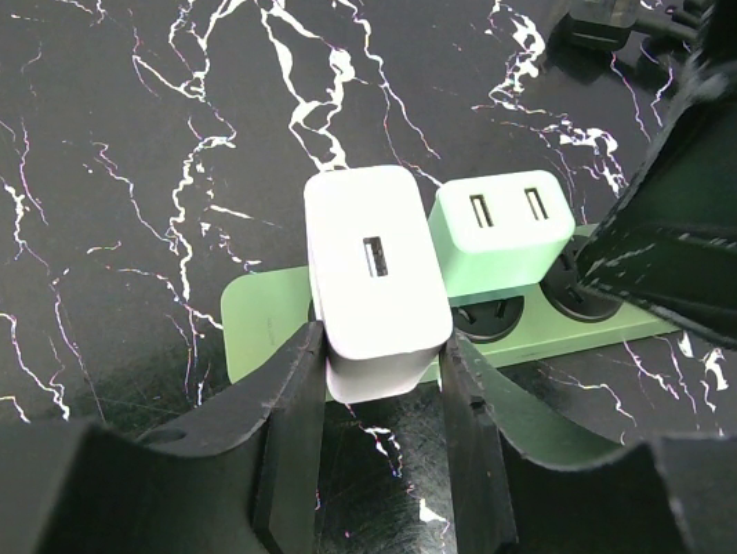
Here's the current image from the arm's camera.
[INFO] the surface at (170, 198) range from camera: 9.3 in.
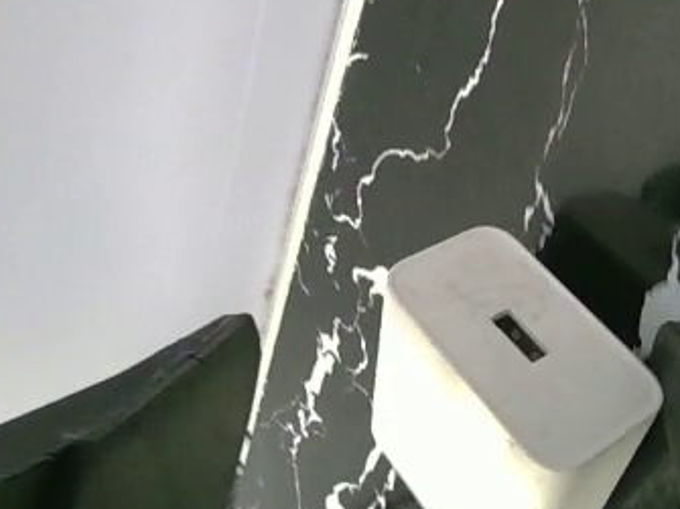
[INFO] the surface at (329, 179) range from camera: 9.4 in.
